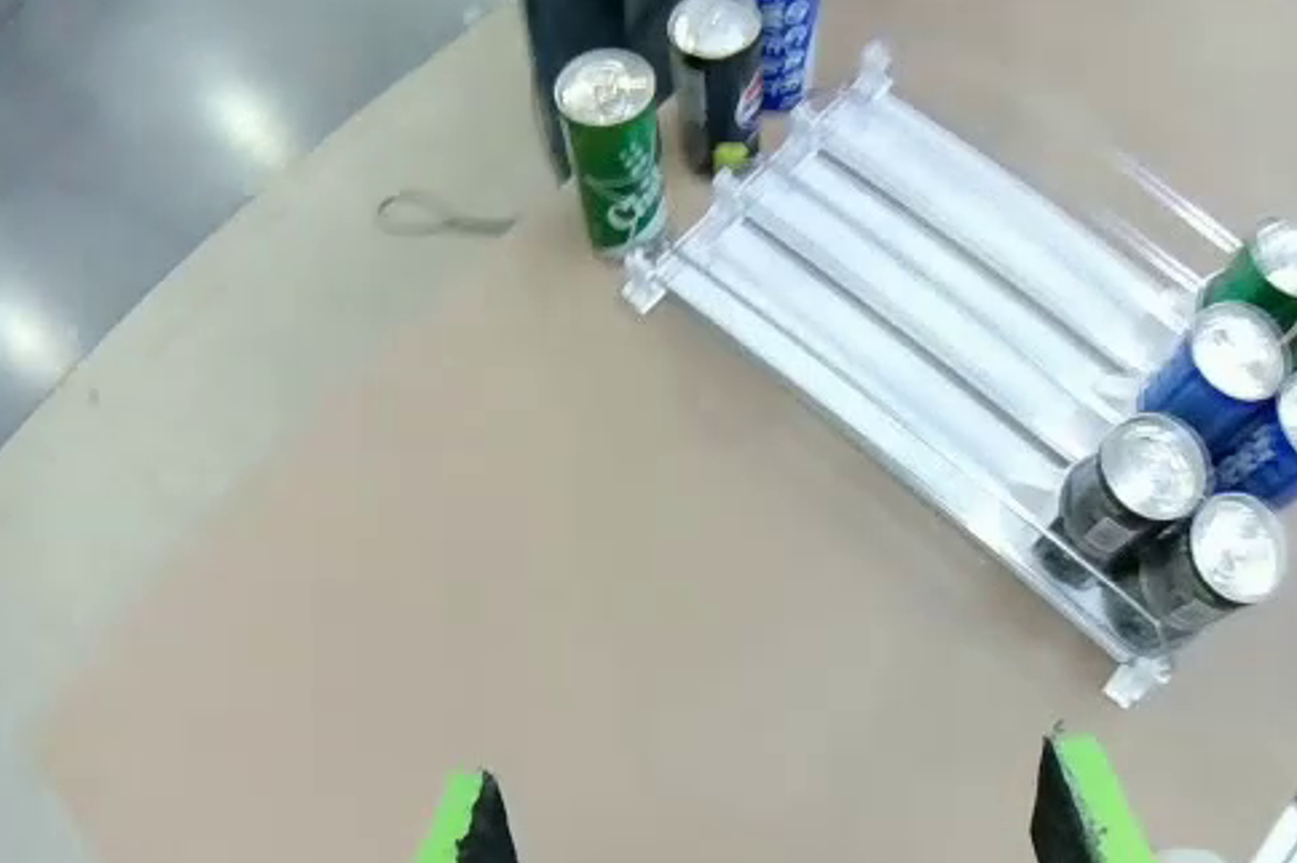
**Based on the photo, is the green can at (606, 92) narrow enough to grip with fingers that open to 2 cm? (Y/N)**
N

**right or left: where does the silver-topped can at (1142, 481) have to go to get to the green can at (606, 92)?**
left

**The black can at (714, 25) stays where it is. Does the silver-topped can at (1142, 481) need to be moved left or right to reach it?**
left

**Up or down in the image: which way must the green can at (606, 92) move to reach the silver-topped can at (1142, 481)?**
down

